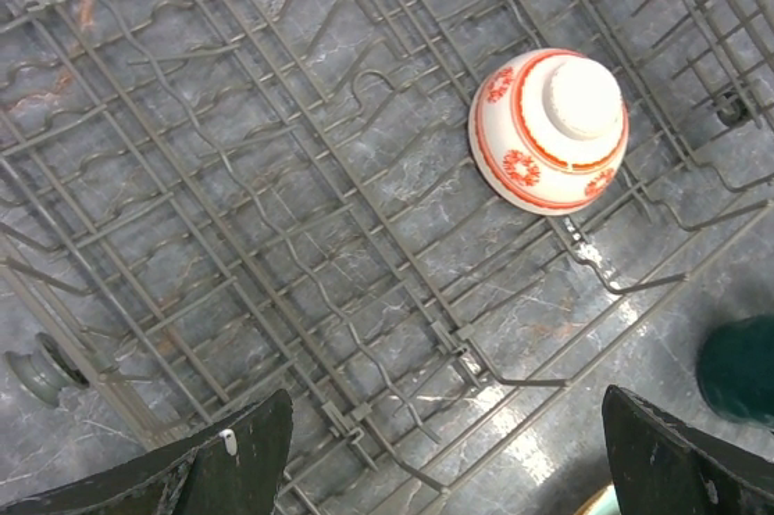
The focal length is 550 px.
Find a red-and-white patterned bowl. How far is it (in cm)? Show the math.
Location: (548, 117)
Edge pixels: (511, 201), (583, 57)
Span in pixels = sqrt((583 - 511)**2 + (201 - 57)**2) = 161 px
Real span ~ 9.7 cm
Distance from the camera = focal length * real span / span in pixels = 550 * 9.7 / 161 = 33.1 cm
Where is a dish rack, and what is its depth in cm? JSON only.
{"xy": [248, 207], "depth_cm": 33.1}
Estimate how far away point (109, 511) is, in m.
0.073
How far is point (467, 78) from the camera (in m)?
0.385
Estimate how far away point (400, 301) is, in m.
0.354
